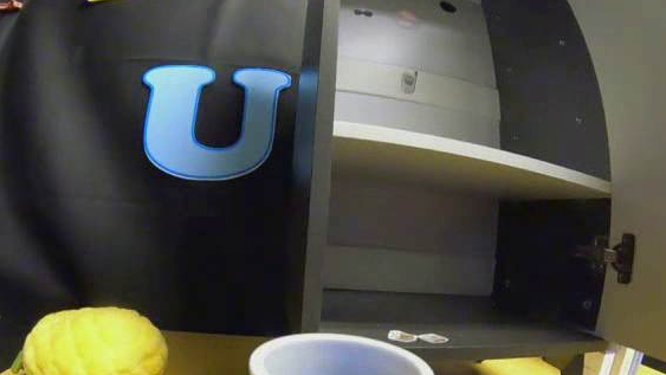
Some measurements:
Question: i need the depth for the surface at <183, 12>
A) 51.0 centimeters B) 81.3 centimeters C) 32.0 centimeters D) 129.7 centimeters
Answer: B

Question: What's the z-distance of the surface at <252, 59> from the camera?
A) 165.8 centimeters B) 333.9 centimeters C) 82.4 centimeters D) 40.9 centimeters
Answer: C

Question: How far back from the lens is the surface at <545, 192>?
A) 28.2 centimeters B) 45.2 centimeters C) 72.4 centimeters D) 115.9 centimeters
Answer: B

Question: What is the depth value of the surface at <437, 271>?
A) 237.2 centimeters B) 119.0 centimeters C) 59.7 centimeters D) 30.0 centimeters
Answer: C

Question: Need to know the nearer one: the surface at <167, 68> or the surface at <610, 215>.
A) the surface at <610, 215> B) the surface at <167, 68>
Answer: A

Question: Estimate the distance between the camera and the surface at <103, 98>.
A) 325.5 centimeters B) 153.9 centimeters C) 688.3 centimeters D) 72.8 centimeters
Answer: D

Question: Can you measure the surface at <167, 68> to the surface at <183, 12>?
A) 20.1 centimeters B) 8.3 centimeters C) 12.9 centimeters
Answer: A

